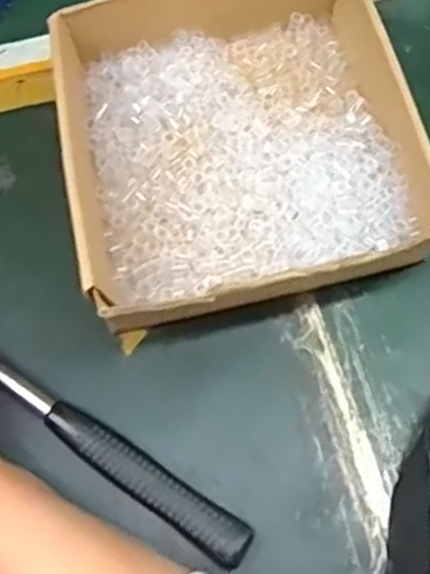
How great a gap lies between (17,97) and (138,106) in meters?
0.094

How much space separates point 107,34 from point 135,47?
2.4 cm

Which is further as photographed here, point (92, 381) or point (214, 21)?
point (214, 21)

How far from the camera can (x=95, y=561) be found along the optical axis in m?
0.408

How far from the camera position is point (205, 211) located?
48.0cm

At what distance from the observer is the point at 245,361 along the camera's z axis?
466 millimetres

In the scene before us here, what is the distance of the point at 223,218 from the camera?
478 mm

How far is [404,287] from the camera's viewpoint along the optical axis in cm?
47.3

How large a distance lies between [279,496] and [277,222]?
0.154m

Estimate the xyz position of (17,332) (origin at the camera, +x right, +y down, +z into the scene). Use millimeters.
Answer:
(-119, 26, 478)

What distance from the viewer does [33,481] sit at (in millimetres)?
411

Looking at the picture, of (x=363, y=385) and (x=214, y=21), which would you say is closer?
(x=363, y=385)

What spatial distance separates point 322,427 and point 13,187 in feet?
0.815

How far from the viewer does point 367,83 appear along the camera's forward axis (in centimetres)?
49.8

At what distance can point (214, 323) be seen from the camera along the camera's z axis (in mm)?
473

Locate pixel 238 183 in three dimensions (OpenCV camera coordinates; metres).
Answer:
(0.015, -0.066, 0.484)

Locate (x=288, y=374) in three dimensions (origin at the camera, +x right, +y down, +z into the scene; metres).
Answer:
(0.043, 0.049, 0.461)

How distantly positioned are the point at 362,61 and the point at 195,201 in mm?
151

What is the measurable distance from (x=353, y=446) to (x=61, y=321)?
0.186 meters

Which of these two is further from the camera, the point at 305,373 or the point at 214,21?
the point at 214,21

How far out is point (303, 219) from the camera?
0.468 metres
